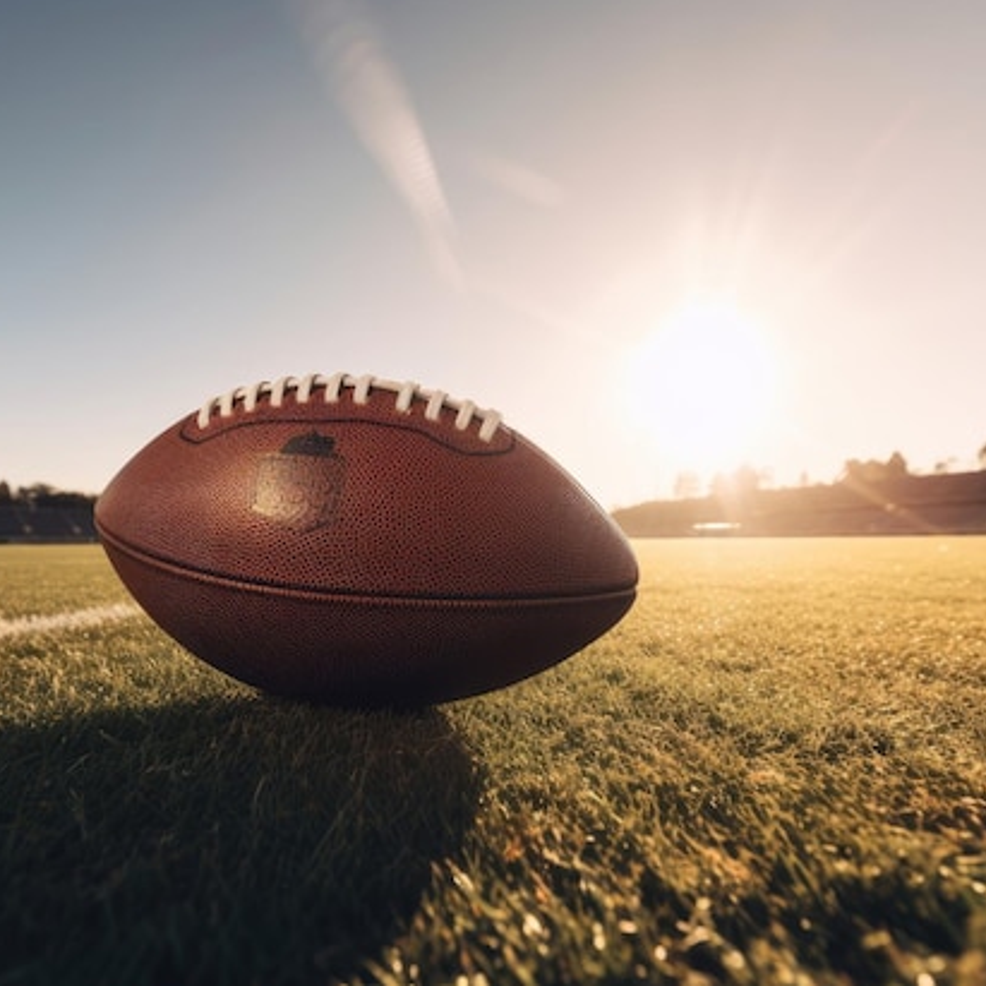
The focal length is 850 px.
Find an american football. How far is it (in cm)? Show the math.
Position in the image: (365, 543)
Edge pixels: (97, 504), (634, 581)
Span in pixels = √((634 − 97)² + (581 − 504)²) = 542 px
Real span ≈ 27.5 cm
Depth = focal length × real span / span in pixels = 850 × 27.5 / 542 = 43.1 cm
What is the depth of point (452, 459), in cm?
43.3
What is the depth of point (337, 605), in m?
0.409
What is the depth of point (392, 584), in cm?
40.8
